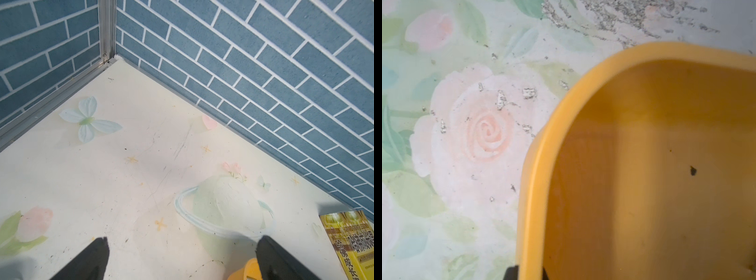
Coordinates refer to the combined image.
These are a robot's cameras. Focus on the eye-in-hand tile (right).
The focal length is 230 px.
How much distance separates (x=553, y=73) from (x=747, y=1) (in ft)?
0.55

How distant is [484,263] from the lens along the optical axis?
0.572ft

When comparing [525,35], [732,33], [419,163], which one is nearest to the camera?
[419,163]

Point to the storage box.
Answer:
(648, 216)

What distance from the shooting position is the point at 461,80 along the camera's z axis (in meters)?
0.18

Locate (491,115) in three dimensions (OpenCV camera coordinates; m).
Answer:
(-0.066, -0.019, 0.185)

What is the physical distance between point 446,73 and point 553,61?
0.313 ft

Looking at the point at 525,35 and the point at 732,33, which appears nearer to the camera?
the point at 525,35

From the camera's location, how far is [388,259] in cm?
16.3

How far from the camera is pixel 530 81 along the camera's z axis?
7.61 inches

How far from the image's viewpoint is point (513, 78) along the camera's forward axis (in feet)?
0.63

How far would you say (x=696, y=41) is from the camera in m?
0.22

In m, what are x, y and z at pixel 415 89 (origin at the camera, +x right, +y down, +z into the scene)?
(-0.136, -0.043, 0.178)

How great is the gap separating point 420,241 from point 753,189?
28.1 centimetres

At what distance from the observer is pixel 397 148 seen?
0.563 ft

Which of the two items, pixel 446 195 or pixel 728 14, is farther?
pixel 728 14

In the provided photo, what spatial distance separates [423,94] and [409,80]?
0.062 ft

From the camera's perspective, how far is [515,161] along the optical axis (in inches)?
7.24
